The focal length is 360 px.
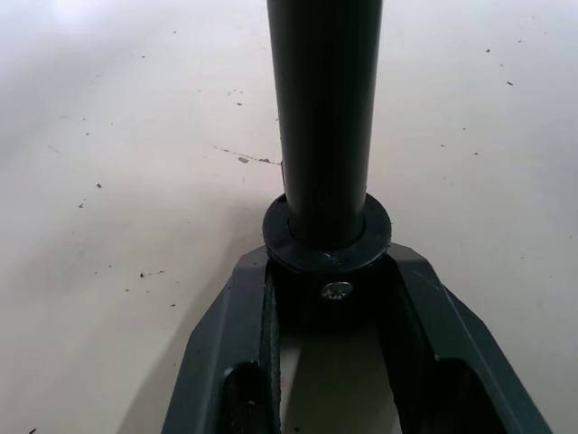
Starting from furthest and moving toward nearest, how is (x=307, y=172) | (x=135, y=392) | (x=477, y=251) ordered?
(x=477, y=251) → (x=135, y=392) → (x=307, y=172)

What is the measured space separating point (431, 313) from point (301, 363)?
1.55 inches

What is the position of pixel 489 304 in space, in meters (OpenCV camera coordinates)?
(0.056, 0.025, 0.100)

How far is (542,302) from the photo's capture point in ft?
0.327

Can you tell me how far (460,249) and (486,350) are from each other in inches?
2.18

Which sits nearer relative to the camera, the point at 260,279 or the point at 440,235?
the point at 260,279

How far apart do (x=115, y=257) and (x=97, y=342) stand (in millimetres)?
28

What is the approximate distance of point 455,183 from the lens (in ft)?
0.429

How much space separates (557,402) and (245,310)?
0.079 metres

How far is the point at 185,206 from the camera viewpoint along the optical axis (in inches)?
5.01

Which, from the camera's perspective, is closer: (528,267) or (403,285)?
(403,285)

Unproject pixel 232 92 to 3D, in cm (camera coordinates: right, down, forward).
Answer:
(-2.8, -6.0, 17.1)

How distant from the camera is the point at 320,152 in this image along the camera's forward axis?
0.203 ft

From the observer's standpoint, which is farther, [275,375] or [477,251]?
[477,251]

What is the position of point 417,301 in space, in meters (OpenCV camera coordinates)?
(0.024, 0.016, 0.066)

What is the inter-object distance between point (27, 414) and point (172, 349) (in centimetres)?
3.7

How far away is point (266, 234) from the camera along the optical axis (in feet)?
0.256

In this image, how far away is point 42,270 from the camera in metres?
0.112

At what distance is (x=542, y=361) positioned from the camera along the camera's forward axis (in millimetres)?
89

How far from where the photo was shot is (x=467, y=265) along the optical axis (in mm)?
108

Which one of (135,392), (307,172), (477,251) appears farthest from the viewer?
(477,251)

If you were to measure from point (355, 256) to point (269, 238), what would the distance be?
0.019 metres

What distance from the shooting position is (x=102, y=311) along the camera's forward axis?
0.102 m
